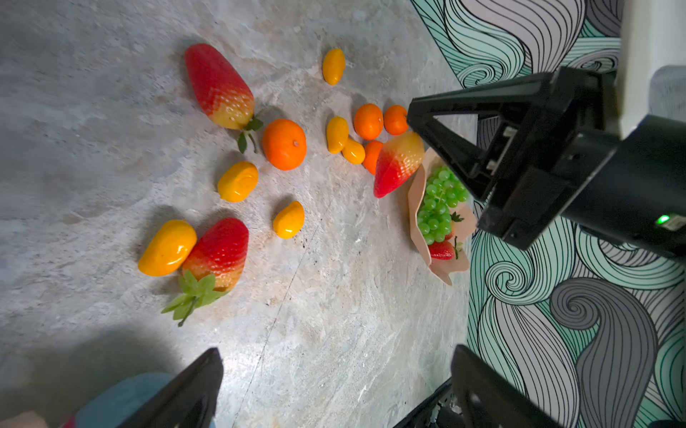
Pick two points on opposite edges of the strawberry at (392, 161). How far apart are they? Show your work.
Physical size ≈ 3.2 cm
Edge pixels: (381, 150), (409, 177)
Apparent size = √((409 - 381)² + (177 - 150)²) = 39 px
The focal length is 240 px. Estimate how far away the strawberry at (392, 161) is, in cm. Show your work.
Depth = focal length × physical size / apparent size = 240 × 3.2 / 39 = 19.7 cm
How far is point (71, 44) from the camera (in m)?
0.143
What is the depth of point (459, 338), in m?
0.634
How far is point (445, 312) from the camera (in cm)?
56.3
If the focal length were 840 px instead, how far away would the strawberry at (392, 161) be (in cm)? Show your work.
Depth = focal length × physical size / apparent size = 840 × 3.2 / 39 = 68.9 cm
